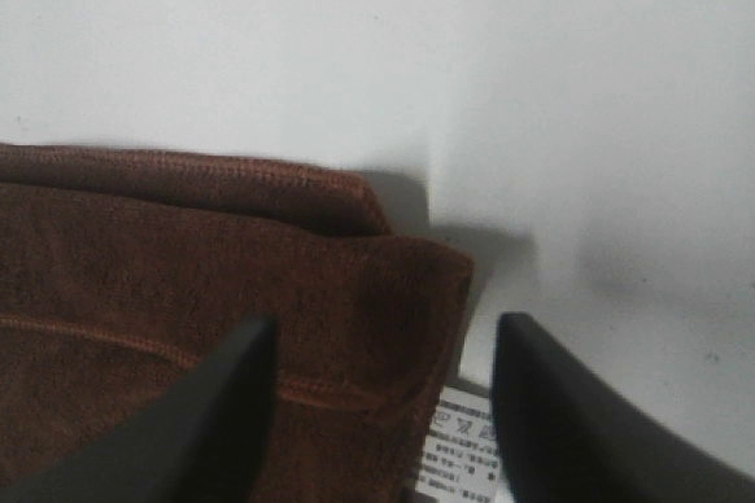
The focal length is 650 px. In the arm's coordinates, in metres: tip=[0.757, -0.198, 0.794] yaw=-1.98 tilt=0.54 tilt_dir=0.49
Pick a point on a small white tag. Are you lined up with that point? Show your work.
Small white tag: at (457, 469)
Going straight down, the gripper lands at: (441, 325)
Offset right in the image ≈ 0.003 m
Offset up in the image ≈ -0.036 m
Image right, in the arm's axes = (cos(yaw), sin(yaw)) = (cos(-1.98), sin(-1.98)) = (-0.398, -0.917)
Image up, in the arm's axes = (-sin(yaw), cos(yaw)) = (0.917, -0.398)
Move = offset right * image right + offset up * image up = 0.003 * (-0.398, -0.917) + (-0.036) * (0.917, -0.398) = (-0.034, 0.012) m
New position = tip + move = (0.757, -0.198) + (-0.034, 0.012) = (0.723, -0.186) m
Distance to move = sqrt((-0.034)^2 + 0.012^2) = 0.036 m
Lined up (within 0.02 m)? 0.036 >= 0.02, so no
